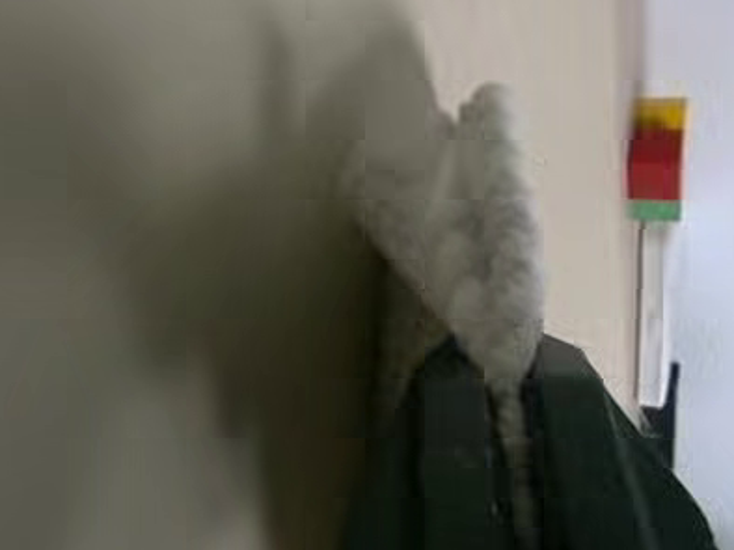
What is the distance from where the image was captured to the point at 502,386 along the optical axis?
7.2 cm

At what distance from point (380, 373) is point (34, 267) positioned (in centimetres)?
4.9

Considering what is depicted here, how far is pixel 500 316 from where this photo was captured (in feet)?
0.249

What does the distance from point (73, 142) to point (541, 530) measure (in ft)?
0.171

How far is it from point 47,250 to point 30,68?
0.048 ft

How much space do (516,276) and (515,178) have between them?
0.054 feet

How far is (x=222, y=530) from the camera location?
75 millimetres

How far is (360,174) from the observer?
0.096 m

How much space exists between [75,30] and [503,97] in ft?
0.198

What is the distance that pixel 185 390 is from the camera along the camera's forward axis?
0.236 ft

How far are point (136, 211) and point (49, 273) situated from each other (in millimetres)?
10

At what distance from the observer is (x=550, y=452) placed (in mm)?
62

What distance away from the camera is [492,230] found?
84mm

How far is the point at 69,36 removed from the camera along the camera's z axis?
63 millimetres

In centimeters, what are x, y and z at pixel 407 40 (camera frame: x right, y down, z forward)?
(0.6, -3.7, 11.6)

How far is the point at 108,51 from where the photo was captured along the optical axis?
0.067m

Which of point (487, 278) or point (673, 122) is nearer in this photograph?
point (487, 278)

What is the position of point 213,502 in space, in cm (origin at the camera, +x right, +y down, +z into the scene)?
(-1.5, 2.3, 7.4)

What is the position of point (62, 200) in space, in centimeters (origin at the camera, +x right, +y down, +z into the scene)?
(-2.5, -0.6, 6.3)
